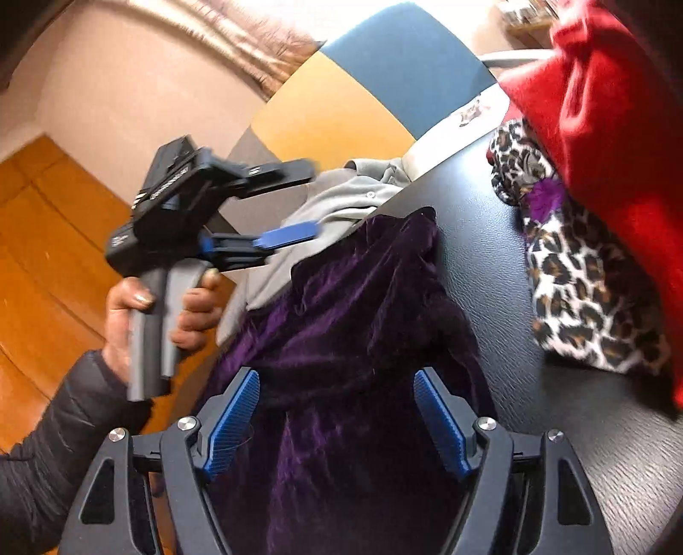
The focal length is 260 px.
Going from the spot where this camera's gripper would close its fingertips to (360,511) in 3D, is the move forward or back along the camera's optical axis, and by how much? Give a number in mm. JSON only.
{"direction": "back", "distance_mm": 23}

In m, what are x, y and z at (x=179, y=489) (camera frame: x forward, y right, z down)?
(0.044, -0.039, 0.048)

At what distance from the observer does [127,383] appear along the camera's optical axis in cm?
14.4

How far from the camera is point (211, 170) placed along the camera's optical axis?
121 mm

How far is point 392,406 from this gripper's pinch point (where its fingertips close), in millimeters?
45

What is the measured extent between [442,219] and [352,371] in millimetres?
162

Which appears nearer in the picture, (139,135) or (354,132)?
(354,132)

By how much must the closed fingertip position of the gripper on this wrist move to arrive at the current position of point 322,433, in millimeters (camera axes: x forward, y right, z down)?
(39, -11, 59)

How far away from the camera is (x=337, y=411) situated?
0.561ft

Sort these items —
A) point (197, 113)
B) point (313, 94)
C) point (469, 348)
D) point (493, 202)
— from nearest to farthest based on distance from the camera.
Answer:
point (469, 348) < point (493, 202) < point (313, 94) < point (197, 113)

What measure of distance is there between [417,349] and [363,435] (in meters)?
0.06

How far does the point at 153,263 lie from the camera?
15.9 cm

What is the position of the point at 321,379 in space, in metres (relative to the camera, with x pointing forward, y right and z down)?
(0.195, -0.012, 0.063)

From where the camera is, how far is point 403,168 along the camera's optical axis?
654 millimetres

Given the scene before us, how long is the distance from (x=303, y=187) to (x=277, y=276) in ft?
1.15

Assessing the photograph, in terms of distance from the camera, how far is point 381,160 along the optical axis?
70.3 cm

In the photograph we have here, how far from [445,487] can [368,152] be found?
84.6 centimetres

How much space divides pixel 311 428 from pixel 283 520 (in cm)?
7.8

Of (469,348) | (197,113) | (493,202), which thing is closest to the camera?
(469,348)

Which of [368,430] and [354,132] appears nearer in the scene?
[368,430]

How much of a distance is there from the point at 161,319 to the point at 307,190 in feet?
2.64

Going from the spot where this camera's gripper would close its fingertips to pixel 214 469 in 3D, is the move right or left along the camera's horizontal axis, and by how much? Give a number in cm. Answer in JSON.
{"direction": "left", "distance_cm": 3.8}

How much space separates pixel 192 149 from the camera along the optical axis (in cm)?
17.8

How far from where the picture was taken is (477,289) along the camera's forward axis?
0.16 metres

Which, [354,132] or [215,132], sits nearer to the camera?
[354,132]

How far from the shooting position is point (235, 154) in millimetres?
858

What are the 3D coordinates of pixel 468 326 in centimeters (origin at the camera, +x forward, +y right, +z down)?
(14.0, 7.8, 1.7)
